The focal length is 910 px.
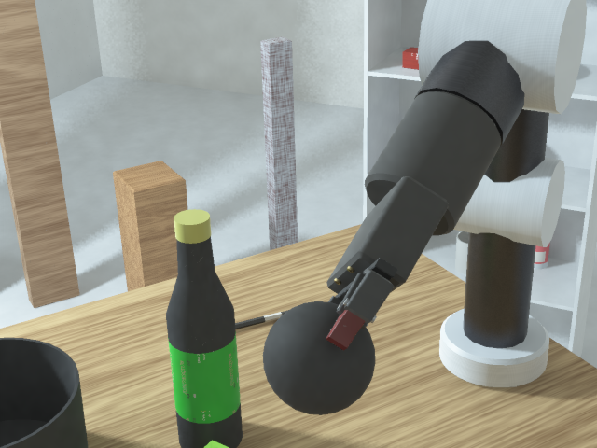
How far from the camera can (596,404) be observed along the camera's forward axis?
2.923ft

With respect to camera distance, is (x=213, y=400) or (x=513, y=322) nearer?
(x=213, y=400)

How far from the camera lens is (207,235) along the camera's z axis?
2.490 feet

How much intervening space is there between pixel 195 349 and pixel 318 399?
0.936 ft

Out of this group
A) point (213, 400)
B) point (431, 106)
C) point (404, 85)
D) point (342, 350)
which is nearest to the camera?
point (342, 350)

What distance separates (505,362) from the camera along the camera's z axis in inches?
35.49

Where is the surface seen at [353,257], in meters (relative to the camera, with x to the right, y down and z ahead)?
(0.032, 0.019, 0.532)

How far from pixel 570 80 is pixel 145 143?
11.031ft

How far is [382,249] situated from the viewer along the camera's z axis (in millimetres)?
520

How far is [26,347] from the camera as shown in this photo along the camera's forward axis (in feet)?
2.788

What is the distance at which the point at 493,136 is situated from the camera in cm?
57.8

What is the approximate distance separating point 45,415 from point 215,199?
8.124 feet

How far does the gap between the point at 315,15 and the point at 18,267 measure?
1880mm

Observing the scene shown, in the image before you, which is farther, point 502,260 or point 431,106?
point 502,260

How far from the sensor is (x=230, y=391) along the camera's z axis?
2.679 ft

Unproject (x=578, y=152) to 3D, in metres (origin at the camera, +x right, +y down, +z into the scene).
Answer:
(0.671, -0.171, 2.184)

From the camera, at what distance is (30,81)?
7.939 feet
